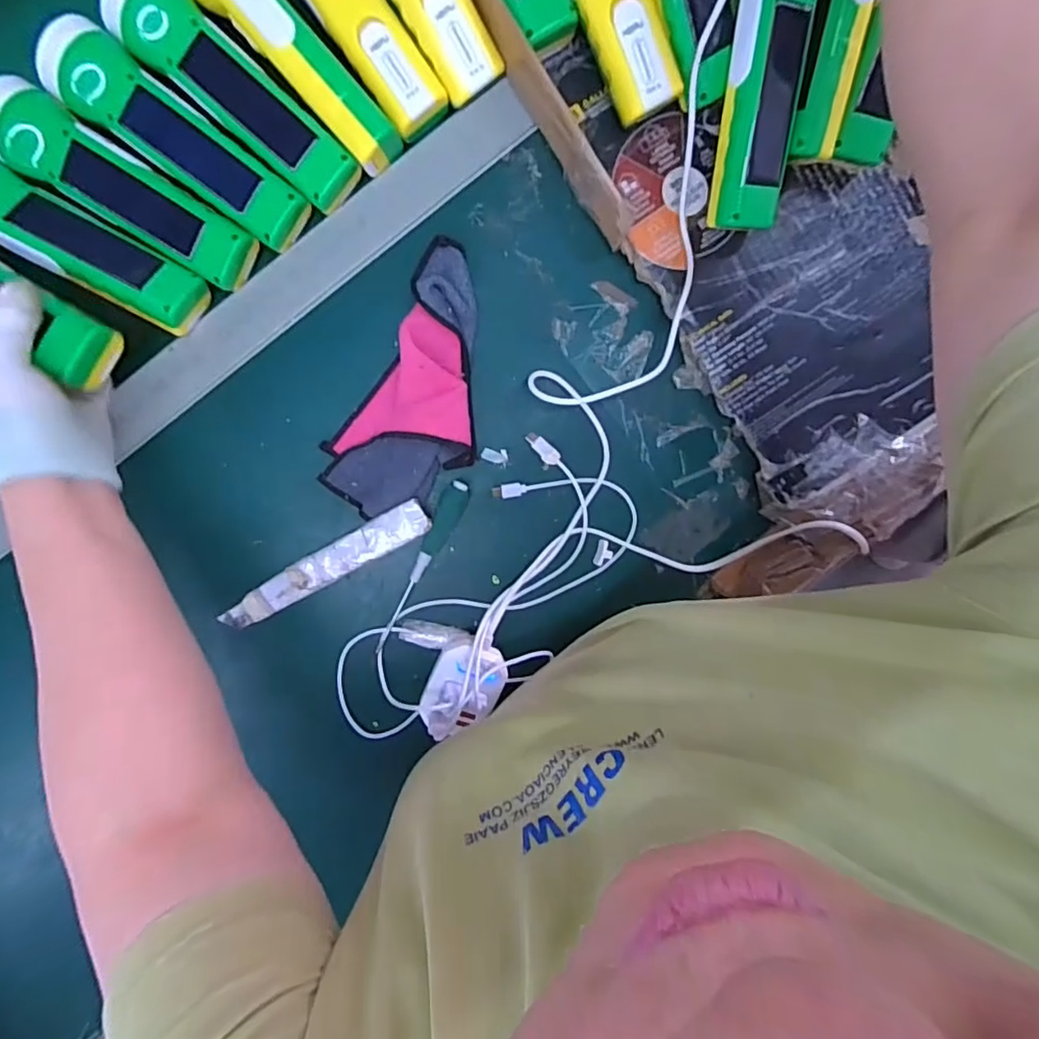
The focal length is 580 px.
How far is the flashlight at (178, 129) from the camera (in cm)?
38.5
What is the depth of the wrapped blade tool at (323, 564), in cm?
43.4
